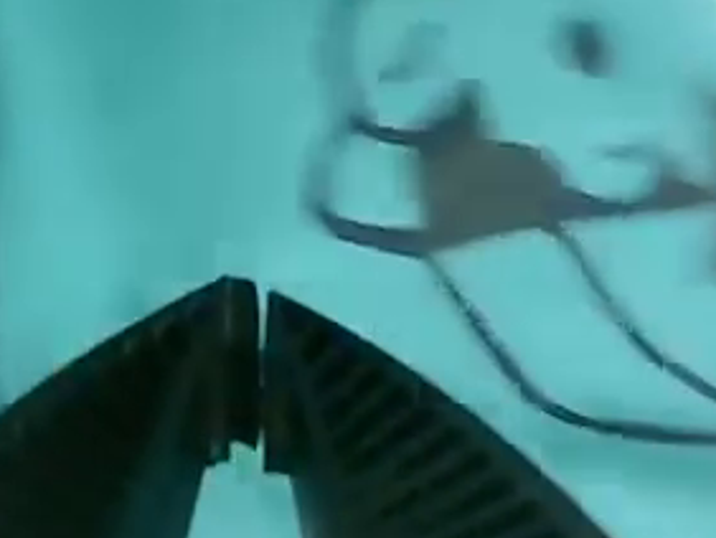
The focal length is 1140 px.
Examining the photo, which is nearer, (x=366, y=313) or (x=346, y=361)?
(x=346, y=361)

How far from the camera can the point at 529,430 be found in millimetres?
198

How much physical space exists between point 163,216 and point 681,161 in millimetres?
86

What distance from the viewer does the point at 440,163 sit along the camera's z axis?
0.187 m

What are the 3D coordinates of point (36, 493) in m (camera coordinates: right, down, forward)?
(-0.027, 0.019, 0.098)

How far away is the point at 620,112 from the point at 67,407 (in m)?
0.113

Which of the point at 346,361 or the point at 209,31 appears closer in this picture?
the point at 346,361

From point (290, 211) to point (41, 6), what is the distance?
5.1 cm

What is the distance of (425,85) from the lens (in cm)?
18.3

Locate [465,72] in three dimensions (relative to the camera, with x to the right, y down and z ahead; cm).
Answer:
(1.8, -3.2, 18.4)

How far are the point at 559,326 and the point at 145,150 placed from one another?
0.246ft

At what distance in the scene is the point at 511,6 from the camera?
182mm

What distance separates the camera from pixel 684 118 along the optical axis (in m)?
0.190

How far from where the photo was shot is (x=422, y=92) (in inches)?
7.23

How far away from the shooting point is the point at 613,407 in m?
0.200

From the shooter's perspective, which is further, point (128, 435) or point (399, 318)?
point (399, 318)

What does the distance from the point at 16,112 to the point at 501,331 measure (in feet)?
0.284

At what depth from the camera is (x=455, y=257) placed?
190 mm

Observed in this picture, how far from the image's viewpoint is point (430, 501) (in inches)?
3.91

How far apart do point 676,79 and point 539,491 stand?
0.355 feet

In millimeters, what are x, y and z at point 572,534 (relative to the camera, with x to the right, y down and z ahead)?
(17, 21, 95)
